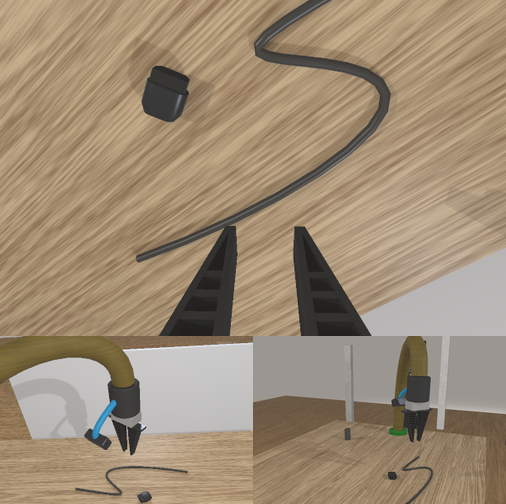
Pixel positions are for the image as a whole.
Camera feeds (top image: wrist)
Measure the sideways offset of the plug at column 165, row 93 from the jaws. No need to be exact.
Left: 6 centimetres
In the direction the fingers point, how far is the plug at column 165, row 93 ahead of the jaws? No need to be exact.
11 centimetres
